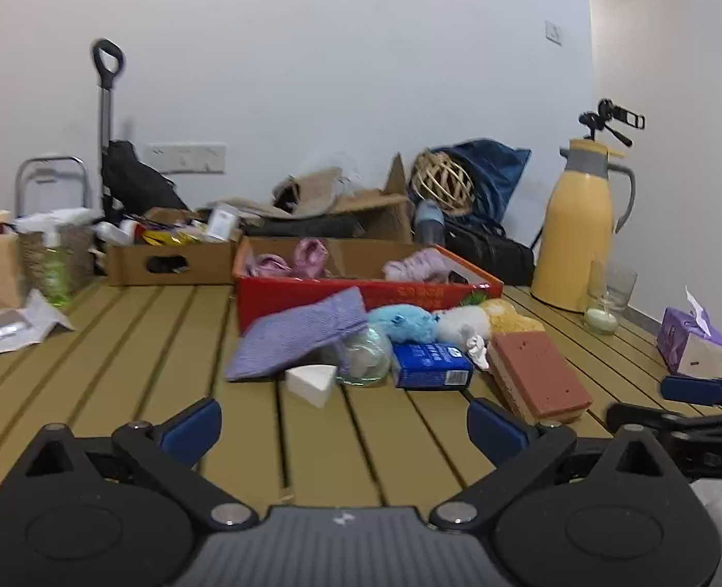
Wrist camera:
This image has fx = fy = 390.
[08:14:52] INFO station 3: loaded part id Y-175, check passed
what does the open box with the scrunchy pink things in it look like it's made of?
it looks like it's made of cardboard.
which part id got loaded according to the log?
Y-175
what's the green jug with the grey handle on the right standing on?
the jug is yellow, and it's on the table
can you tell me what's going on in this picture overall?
a gripper is reaching over a slatted table with a bunch of small items on it, like a purple cloth, some fuzzy things and a brick-like block. behind them are open cardboard boxes full of odds and ends, and a tall yellow jug stands off to the right against a pale wall.
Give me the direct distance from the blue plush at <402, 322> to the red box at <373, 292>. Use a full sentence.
In the real scene, the blue plush at <402, 322> and the red box at <373, 292> are separated by 6.7 centimeters, point to point.
